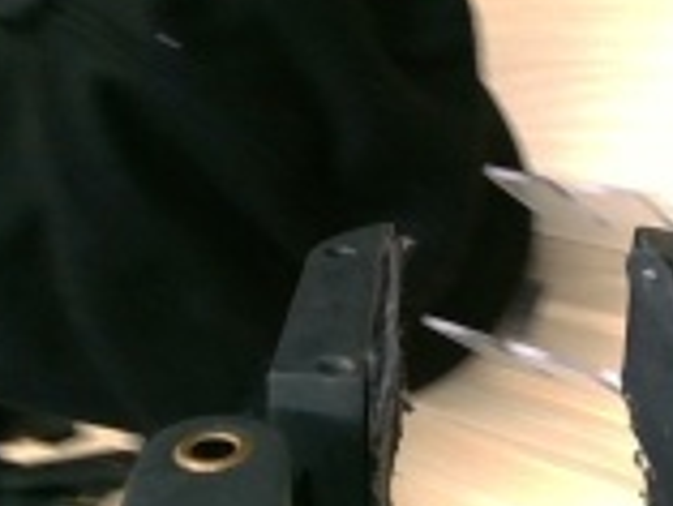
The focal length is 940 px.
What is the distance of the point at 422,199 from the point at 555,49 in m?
0.222

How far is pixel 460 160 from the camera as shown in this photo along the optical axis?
0.267 meters

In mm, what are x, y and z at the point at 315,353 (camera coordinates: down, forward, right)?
(9, 80, -2)

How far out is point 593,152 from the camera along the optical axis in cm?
41.1

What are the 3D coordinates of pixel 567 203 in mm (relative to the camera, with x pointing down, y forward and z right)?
(-20, 364, 93)

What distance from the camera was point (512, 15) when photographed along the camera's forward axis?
47.2 centimetres

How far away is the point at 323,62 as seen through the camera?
0.761ft

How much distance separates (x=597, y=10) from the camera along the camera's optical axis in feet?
1.437

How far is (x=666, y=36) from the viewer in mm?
408

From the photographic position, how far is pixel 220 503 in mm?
67

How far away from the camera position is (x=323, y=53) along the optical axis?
232 millimetres

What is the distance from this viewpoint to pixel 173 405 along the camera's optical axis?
239 millimetres

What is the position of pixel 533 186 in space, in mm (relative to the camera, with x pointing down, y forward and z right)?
(-26, 353, 76)
